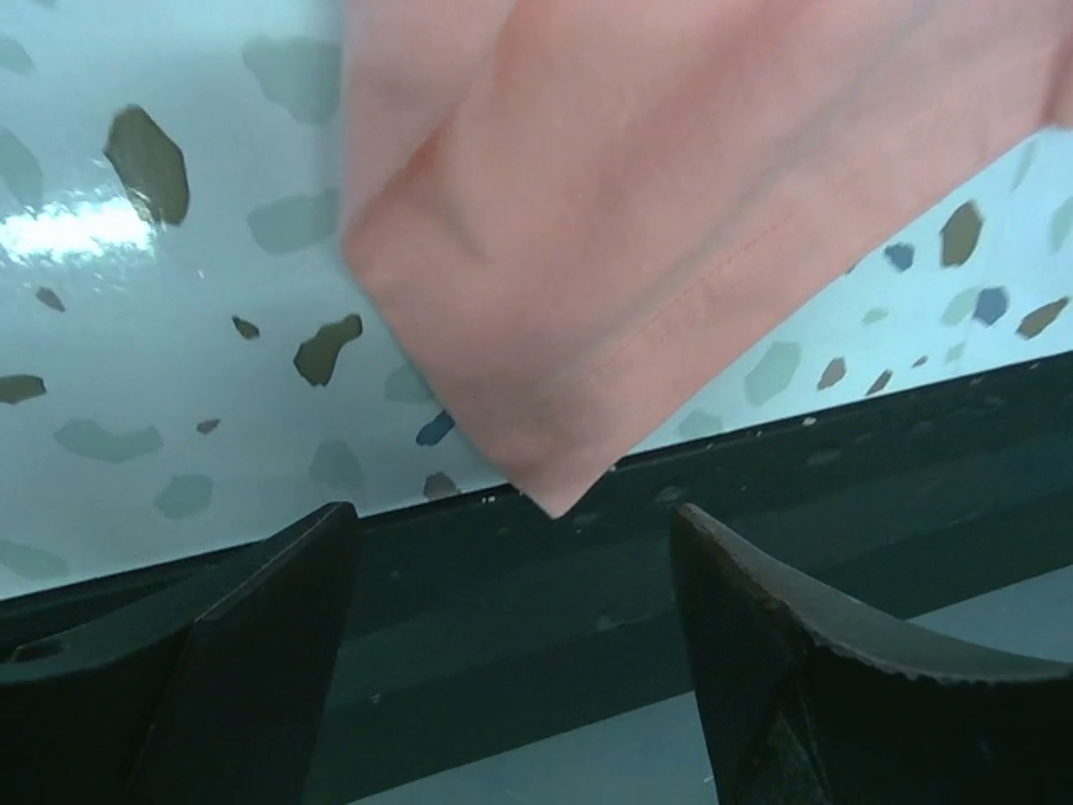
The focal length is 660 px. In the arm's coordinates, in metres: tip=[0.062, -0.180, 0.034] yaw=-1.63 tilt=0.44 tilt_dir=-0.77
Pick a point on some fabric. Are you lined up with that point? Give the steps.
Fabric: pixel (601, 192)
Going straight down, the gripper lands at: (486, 457)
Error right in the image ≈ 0.028 m
Error up in the image ≈ 0.065 m
Image right, in the arm's axes = (cos(yaw), sin(yaw)) = (cos(-1.63), sin(-1.63)) = (-0.059, -0.998)
Image up, in the arm's axes = (-sin(yaw), cos(yaw)) = (0.998, -0.059)
Move = error right × image right + error up × image up = 0.028 × (-0.059, -0.998) + 0.065 × (0.998, -0.059) = (0.063, -0.032) m
Goal = tip + move = (0.062, -0.180) + (0.063, -0.032) = (0.125, -0.212) m
Distance to move = √(0.063² + (-0.032)²) = 0.071 m
Lined up (within 0.02 m)? 0.071 ≥ 0.02, so no
